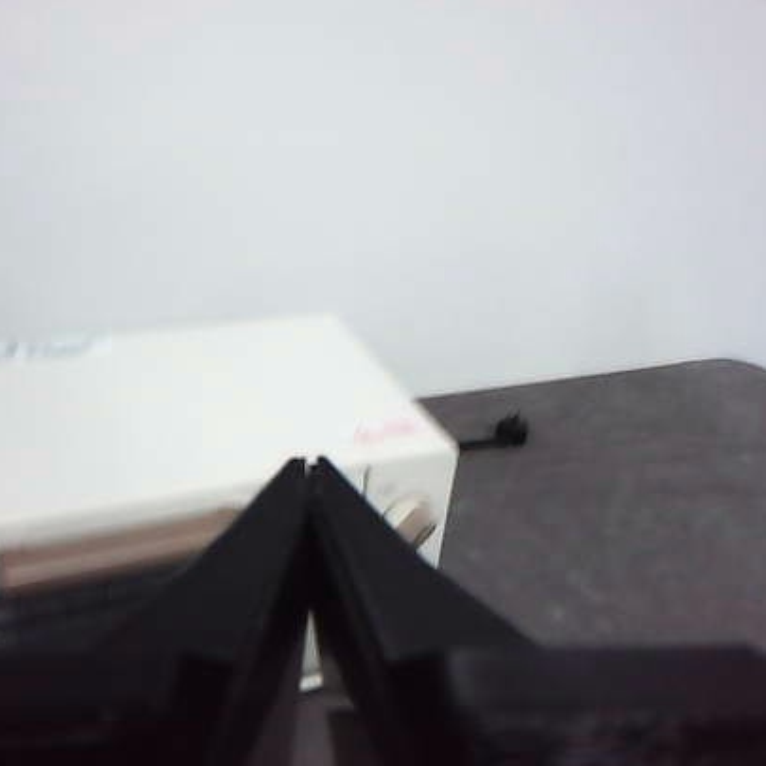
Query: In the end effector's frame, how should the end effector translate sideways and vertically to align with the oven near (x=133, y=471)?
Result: 10.0cm left, 18.5cm down.
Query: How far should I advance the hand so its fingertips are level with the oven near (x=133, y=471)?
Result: 32.2cm.
